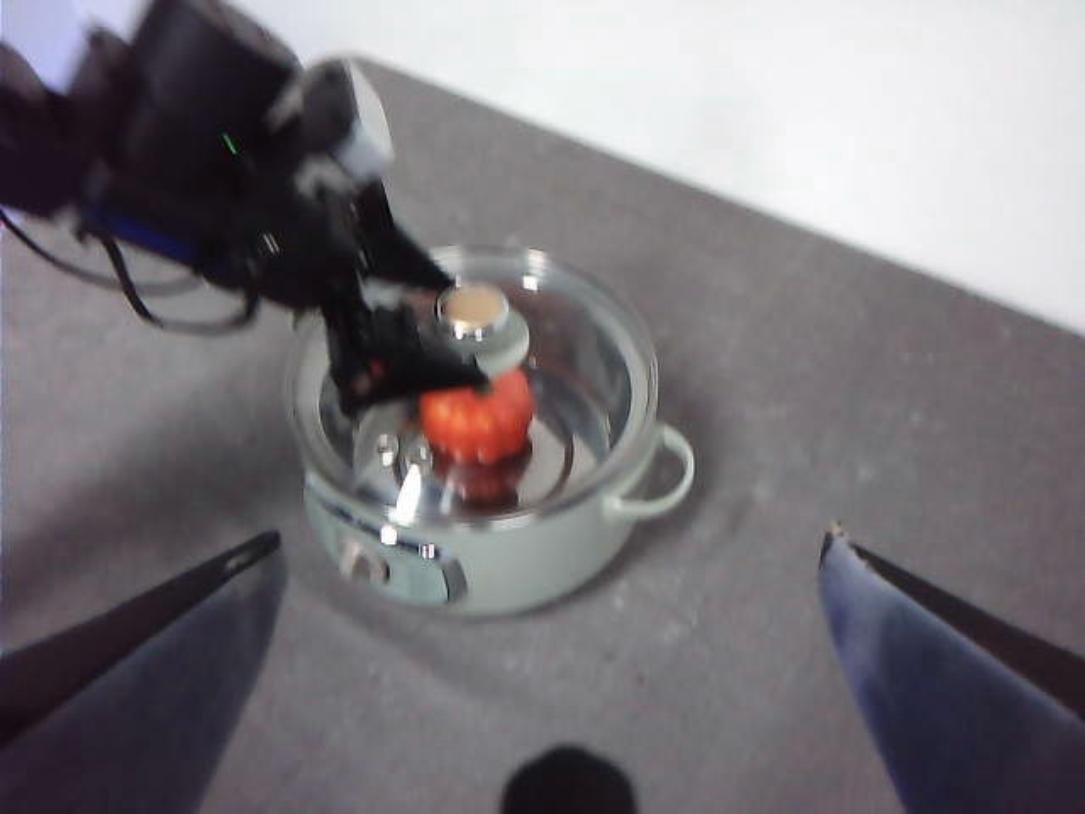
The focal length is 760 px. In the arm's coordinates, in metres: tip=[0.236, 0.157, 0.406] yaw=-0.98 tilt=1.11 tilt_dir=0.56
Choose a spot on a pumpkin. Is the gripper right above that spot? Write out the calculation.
Pumpkin: pixel (475, 418)
Spot straight below the gripper: below the image
Gap right in the image ≈ -0.036 m
Gap up in the image ≈ 0.275 m
Image right, in the arm's axes = (cos(yaw), sin(yaw)) = (cos(-0.98), sin(-0.98)) = (0.557, -0.830)
Image up, in the arm's axes = (-sin(yaw), cos(yaw)) = (0.830, 0.557)
Move = gap right × image right + gap up × image up = -0.036 × (0.557, -0.830) + 0.275 × (0.830, 0.557) = (0.208, 0.183) m
Goal = tip + move = (0.236, 0.157) + (0.208, 0.183) = (0.444, 0.340) m
Distance to move = √(0.208² + 0.183²) = 0.277 m
Lined up (within 0.02 m)? 0.277 ≥ 0.02, so no
